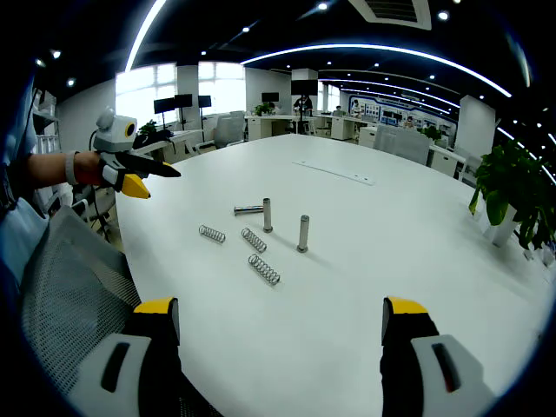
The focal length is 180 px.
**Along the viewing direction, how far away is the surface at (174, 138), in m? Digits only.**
1.75

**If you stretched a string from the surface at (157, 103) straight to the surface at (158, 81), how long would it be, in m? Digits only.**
0.85

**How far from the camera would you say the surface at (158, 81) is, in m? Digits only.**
2.80

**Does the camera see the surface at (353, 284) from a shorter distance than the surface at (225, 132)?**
Yes

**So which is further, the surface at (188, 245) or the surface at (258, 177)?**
surface at (258, 177)

